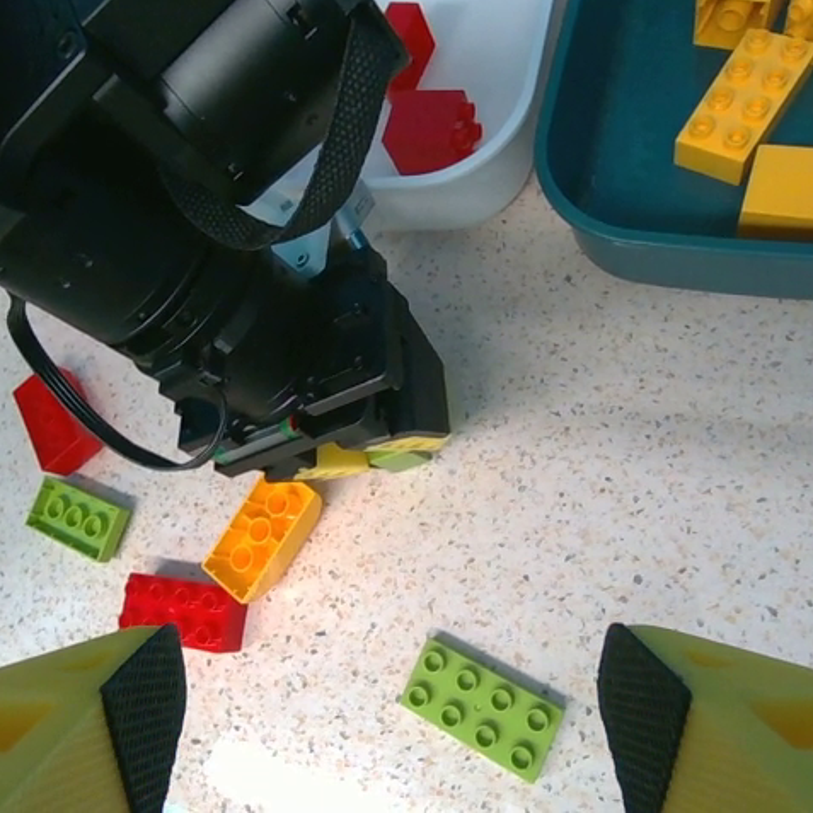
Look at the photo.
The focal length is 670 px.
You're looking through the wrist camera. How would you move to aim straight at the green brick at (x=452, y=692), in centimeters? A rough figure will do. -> 3 centimetres right, 16 centimetres down
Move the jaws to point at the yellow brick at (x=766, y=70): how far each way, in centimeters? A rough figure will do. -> 17 centimetres right, 8 centimetres up
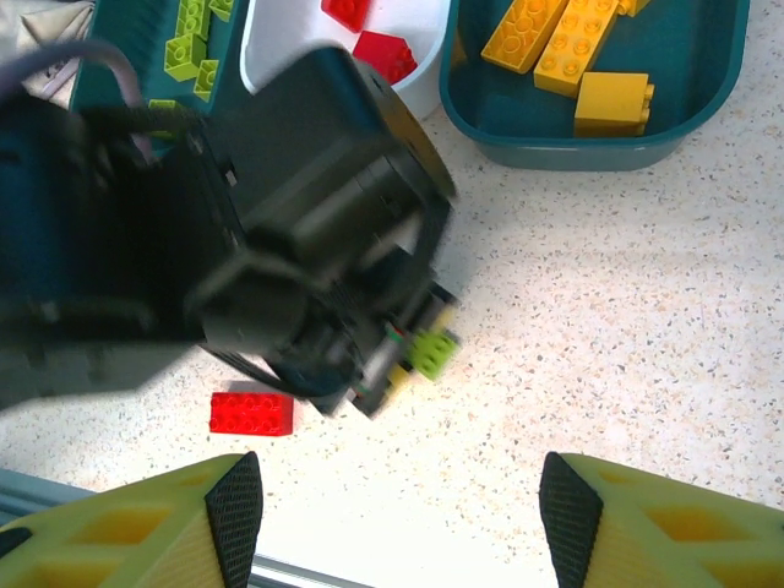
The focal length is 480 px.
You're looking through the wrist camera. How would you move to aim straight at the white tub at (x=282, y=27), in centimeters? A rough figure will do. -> 10 centimetres left, 10 centimetres up
